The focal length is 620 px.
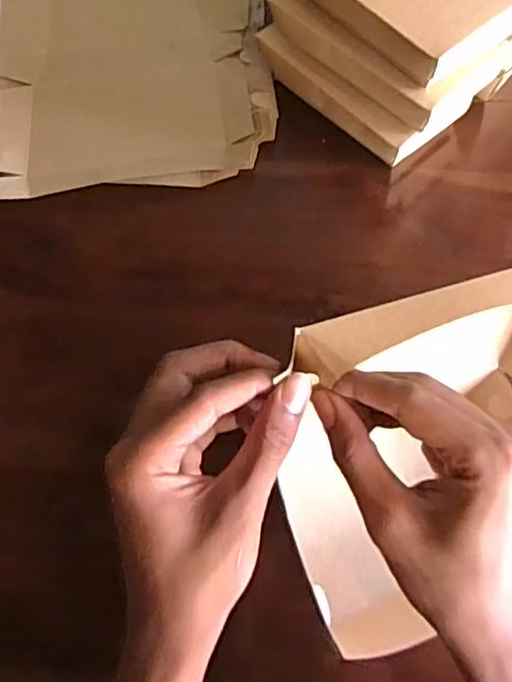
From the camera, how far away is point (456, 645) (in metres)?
0.291

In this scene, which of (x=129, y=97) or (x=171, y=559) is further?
(x=129, y=97)

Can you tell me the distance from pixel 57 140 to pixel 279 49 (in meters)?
0.225

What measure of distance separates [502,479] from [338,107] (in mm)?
368

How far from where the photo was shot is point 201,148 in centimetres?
55.7

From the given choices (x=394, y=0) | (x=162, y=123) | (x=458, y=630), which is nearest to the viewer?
(x=458, y=630)

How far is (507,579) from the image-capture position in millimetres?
286

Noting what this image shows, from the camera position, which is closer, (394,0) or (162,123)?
(394,0)

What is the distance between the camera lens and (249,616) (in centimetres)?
50.9

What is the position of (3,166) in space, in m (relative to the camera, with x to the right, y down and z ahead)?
(-0.228, -0.163, 0.558)

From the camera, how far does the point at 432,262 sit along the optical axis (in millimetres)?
522

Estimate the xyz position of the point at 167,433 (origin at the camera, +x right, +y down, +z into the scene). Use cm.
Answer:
(-3.8, 3.6, 29.1)

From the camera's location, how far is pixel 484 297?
1.088ft

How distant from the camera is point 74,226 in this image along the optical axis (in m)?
0.553

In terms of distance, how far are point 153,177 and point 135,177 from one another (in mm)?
17

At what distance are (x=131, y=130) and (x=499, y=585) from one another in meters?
0.477

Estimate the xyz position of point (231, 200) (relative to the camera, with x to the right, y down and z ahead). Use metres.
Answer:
(-0.022, -0.131, 0.547)

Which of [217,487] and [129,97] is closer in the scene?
[217,487]

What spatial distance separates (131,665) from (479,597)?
0.493 ft

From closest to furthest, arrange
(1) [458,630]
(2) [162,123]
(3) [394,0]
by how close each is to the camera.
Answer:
(1) [458,630] → (3) [394,0] → (2) [162,123]

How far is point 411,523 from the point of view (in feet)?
0.932

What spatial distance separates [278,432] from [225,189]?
31.3cm

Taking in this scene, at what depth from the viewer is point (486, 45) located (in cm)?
43.8
